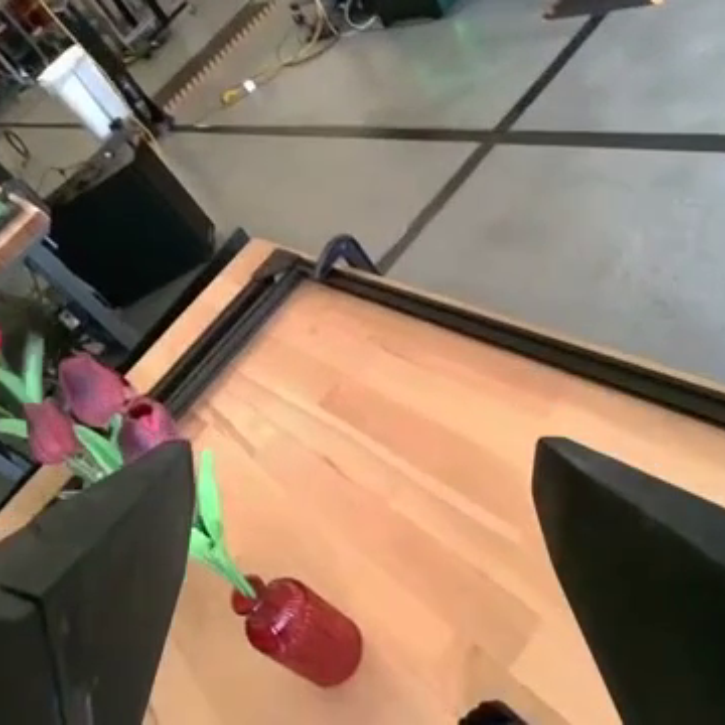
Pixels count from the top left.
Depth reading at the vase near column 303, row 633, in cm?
48.0
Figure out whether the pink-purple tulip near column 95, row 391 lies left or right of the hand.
left
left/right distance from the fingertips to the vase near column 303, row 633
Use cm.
left by 0.7
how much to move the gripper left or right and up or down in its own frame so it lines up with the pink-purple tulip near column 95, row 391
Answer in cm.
left by 13.1, down by 10.0
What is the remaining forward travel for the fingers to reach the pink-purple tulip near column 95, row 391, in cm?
25.9
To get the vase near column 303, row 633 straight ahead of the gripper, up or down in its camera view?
down
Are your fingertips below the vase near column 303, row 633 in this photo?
no
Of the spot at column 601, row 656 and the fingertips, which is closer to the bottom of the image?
the spot at column 601, row 656
